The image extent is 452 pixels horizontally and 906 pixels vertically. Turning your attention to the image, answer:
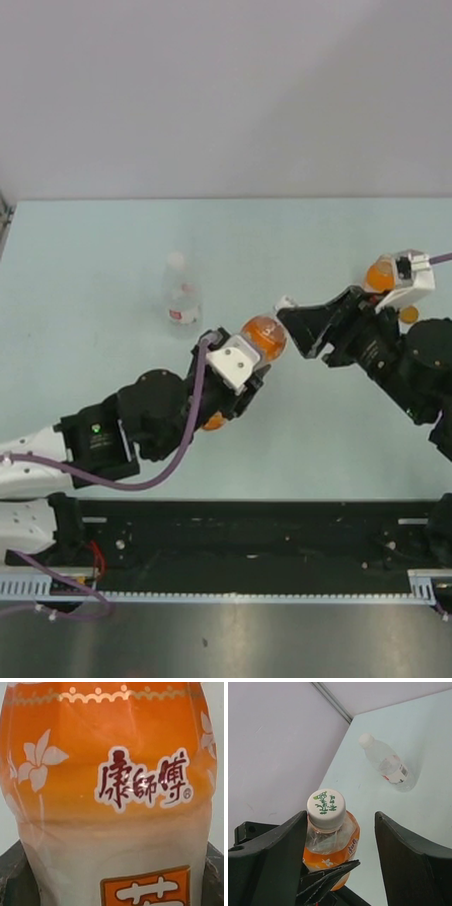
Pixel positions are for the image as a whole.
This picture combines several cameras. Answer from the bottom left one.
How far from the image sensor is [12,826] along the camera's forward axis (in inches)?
20.22

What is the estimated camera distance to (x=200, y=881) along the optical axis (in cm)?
10.1

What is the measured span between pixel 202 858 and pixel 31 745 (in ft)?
0.166

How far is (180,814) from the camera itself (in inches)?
3.50

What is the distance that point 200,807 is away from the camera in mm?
93

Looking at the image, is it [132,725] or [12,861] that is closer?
[132,725]

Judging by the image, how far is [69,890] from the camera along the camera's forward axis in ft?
0.289

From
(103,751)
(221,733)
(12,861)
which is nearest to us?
(103,751)

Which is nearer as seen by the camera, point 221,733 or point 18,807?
point 18,807

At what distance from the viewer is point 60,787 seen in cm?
8.5

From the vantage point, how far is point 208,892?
3.84 inches

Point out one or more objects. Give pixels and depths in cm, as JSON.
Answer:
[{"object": "tall orange-drink bottle", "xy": [112, 793], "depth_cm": 8.4}]

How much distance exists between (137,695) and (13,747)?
3.1 centimetres

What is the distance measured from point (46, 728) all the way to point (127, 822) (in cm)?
2.7

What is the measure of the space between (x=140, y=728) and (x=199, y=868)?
4.0 centimetres

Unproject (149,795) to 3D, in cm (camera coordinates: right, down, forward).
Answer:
(0.8, 0.0, 8.5)

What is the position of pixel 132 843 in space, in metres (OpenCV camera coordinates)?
(0.004, 0.011, 0.087)

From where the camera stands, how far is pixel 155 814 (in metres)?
0.086
